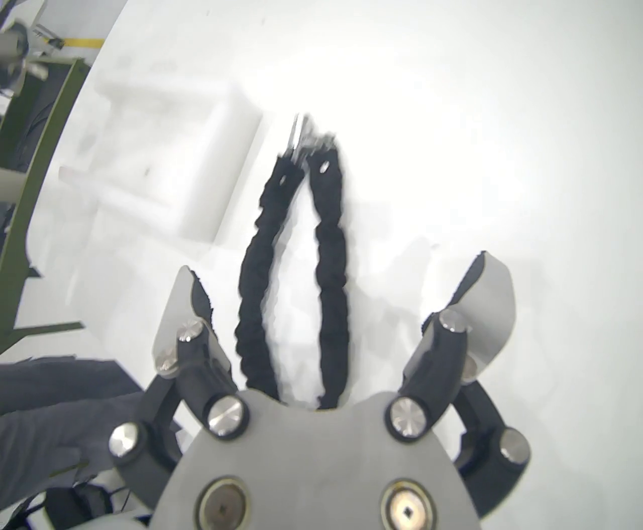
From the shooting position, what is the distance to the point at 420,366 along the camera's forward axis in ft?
0.234

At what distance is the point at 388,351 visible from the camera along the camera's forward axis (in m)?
0.198

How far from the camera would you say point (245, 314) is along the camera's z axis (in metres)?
0.229

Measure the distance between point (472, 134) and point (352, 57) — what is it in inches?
5.57

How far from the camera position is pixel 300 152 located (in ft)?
0.741

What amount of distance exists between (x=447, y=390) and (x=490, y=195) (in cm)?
17.7

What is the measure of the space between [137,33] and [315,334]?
0.536 m

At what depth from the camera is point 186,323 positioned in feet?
0.279

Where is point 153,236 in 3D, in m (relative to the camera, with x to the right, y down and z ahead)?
(-0.207, -0.024, 0.295)

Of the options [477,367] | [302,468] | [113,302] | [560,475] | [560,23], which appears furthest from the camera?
[113,302]

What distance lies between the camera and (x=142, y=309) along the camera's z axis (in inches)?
11.52

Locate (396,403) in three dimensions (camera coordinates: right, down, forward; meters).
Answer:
(0.019, 0.036, 0.058)

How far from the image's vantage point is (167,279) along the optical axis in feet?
0.927

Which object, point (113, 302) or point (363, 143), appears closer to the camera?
point (363, 143)

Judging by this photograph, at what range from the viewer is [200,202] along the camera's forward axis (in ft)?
0.763

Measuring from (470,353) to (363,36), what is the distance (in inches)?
11.65

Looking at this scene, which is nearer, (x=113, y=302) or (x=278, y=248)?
(x=278, y=248)

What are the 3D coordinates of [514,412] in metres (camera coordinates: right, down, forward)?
(0.143, 0.116, 0.166)

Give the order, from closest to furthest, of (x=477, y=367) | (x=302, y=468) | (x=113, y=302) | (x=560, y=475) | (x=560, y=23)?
(x=302, y=468), (x=477, y=367), (x=560, y=475), (x=560, y=23), (x=113, y=302)

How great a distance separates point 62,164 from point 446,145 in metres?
0.572

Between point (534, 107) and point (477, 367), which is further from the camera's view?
point (534, 107)

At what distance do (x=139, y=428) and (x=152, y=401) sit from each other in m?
0.011

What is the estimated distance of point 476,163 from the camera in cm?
19.0
